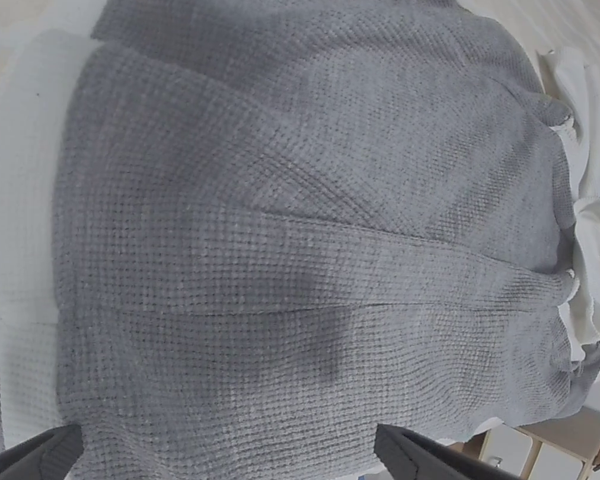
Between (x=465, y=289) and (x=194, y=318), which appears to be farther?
(x=465, y=289)

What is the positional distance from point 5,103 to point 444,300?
228 millimetres

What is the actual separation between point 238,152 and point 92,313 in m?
0.079

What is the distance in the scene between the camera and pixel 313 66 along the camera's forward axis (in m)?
0.130

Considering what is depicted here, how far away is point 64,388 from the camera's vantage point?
2.95 inches

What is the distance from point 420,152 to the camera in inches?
6.22

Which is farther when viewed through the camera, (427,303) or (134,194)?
(427,303)

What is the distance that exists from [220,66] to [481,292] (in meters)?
0.198

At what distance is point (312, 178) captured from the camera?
124 mm

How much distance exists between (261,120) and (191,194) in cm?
4.0

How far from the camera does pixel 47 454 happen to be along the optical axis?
0.050 meters

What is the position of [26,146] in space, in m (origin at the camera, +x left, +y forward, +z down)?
(0.093, 0.080, -0.037)

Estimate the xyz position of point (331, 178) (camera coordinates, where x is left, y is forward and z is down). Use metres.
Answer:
(-0.013, 0.129, -0.025)

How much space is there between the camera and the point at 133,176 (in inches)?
3.71

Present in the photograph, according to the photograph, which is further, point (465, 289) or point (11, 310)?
point (465, 289)

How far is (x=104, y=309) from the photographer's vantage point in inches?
3.54

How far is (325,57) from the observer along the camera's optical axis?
133 mm

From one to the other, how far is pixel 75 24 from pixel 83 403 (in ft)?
0.471

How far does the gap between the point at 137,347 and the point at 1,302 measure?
5.5 centimetres

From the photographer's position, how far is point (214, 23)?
110mm

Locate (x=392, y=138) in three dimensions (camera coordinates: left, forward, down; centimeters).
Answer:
(-4.5, 14.7, -4.8)
